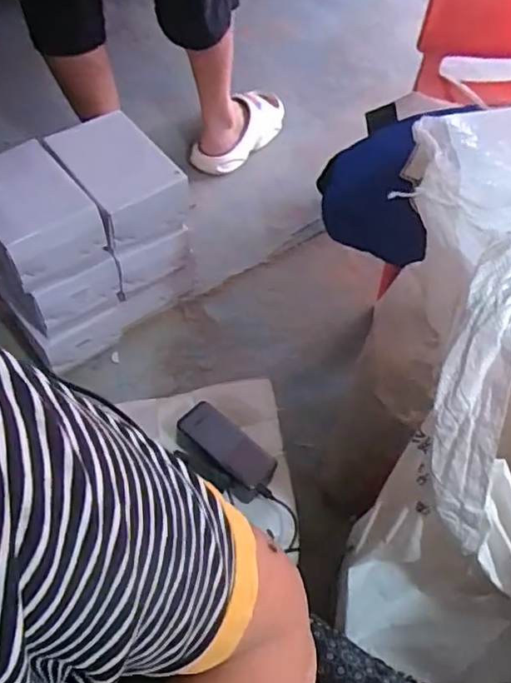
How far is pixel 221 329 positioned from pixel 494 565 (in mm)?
685

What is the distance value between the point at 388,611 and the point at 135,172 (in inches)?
26.46

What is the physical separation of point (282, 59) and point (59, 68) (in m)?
0.84

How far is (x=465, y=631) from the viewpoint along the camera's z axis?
0.64m

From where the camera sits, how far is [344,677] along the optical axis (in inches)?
13.59

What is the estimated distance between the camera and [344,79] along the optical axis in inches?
59.24

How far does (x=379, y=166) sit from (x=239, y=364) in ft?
1.33

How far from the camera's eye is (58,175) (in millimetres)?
820

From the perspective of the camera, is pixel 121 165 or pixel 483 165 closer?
pixel 483 165

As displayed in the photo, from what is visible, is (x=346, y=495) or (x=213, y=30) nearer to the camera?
(x=346, y=495)

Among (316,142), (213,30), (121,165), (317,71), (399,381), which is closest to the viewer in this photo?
(399,381)

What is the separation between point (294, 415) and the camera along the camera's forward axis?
1031 millimetres

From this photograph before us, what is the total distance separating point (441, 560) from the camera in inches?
24.20

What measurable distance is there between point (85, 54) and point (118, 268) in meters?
0.32

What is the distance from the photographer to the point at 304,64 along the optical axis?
5.244 feet

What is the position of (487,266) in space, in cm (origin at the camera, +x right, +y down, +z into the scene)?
(16.3, -5.2, 41.4)

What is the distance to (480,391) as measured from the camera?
413mm

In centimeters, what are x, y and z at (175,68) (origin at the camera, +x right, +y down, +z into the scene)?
(-18.6, -63.1, 142.3)

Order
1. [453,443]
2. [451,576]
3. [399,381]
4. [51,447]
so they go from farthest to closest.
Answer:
[399,381] → [451,576] → [453,443] → [51,447]

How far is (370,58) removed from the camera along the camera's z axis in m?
1.50

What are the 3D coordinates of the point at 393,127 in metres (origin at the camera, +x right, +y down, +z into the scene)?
(0.213, -0.329, 0.927)

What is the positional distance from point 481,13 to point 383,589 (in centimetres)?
87.1

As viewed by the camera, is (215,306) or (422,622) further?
(215,306)
